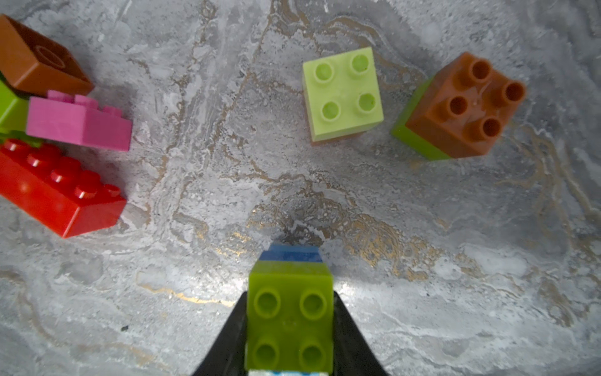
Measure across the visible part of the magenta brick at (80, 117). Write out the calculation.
Real size ~ 2.5 cm
Edge pixels: (76, 144), (84, 96)
Apparent size = sqrt((84 - 76)**2 + (144 - 96)**2) = 49 px
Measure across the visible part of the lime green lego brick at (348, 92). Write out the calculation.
Real size ~ 3.3 cm
Edge pixels: (305, 101), (378, 87)
Apparent size = sqrt((378 - 305)**2 + (101 - 87)**2) = 74 px
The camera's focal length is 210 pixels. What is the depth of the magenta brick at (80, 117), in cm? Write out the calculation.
Depth = focal length * real size / apparent size = 210 * 2.5 / 49 = 10.7 cm
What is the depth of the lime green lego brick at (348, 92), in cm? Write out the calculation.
Depth = focal length * real size / apparent size = 210 * 3.3 / 74 = 9.4 cm
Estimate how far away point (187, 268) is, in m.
0.141
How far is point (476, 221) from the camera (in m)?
0.130
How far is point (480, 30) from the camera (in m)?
0.127
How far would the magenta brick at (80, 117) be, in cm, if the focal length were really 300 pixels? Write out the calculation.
Depth = focal length * real size / apparent size = 300 * 2.5 / 49 = 15.3 cm
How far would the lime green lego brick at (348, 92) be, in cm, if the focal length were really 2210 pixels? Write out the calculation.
Depth = focal length * real size / apparent size = 2210 * 3.3 / 74 = 98.6 cm
